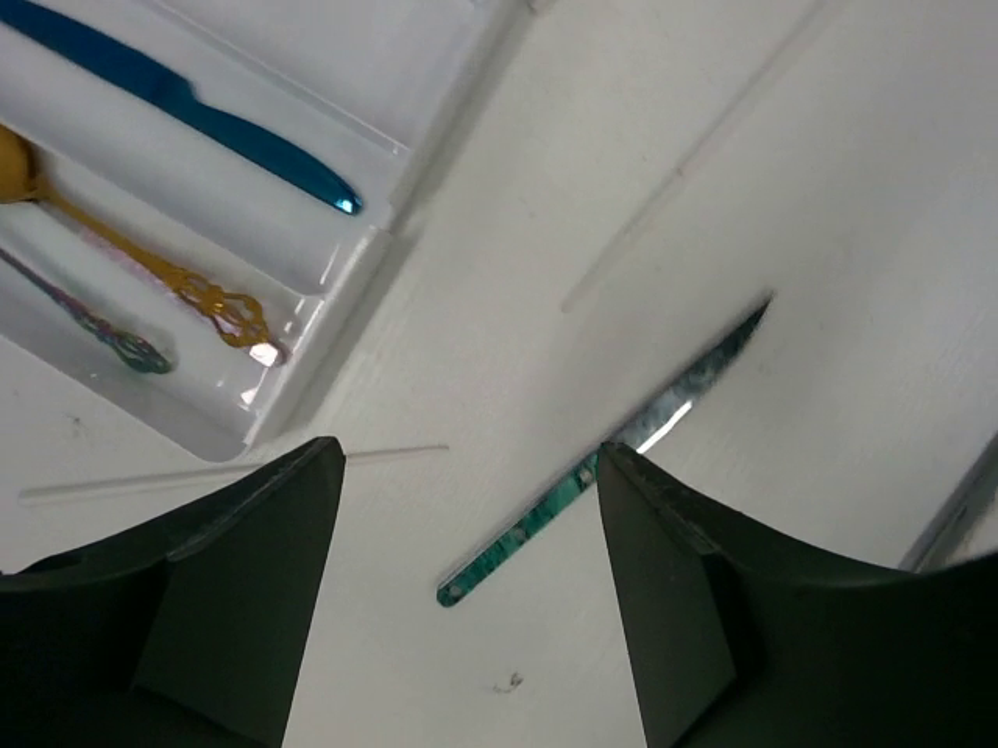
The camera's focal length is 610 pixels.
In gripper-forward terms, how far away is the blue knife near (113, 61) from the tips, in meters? About 0.219 meters along the axis.
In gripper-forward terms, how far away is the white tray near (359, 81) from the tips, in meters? About 0.214 meters along the axis.
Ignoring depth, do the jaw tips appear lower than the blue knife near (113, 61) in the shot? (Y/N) Y.
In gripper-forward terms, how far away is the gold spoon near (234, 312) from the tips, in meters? About 0.126 meters along the axis.
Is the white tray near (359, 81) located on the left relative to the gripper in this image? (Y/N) Y
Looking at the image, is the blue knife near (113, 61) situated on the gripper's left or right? It's left for the blue knife near (113, 61).
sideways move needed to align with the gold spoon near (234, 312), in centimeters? About 11.8 centimeters left, I think.
